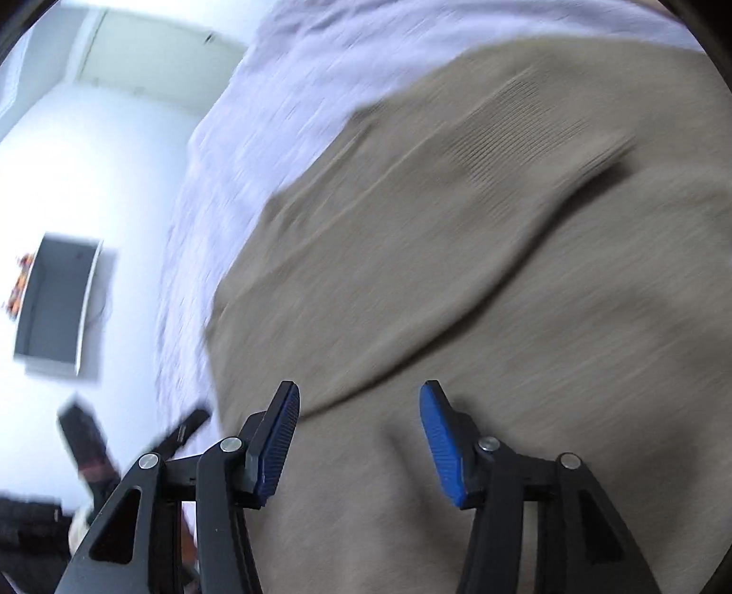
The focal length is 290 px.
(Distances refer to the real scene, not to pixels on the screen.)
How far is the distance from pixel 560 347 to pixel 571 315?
0.049 feet

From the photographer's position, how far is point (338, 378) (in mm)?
193

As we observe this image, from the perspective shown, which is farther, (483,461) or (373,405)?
(373,405)

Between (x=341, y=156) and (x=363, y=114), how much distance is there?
0.145 ft

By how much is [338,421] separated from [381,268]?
0.106 meters

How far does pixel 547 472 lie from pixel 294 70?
0.599 meters

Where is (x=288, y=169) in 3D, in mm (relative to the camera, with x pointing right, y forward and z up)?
(-88, 310, 150)

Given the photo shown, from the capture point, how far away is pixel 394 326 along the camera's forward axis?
17.1cm

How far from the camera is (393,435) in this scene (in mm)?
156

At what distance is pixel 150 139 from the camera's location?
166.1cm

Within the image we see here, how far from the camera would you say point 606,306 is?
9.4 centimetres

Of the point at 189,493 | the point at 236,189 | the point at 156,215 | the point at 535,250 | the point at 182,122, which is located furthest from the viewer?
the point at 182,122

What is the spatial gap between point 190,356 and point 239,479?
0.468 m

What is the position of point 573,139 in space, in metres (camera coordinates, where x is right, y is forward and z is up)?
(0.110, 0.110, 0.086)

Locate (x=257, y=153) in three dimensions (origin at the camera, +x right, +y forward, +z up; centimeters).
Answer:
(-16.3, 38.9, 22.2)

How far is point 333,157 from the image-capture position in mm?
251

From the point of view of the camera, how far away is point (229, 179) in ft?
1.474

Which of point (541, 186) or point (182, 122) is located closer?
point (541, 186)

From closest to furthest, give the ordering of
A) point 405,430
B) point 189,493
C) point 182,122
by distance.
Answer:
point 189,493 < point 405,430 < point 182,122

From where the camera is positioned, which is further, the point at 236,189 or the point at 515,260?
the point at 236,189

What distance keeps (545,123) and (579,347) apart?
0.122 metres

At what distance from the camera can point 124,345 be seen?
1110mm

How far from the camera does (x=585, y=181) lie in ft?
0.349
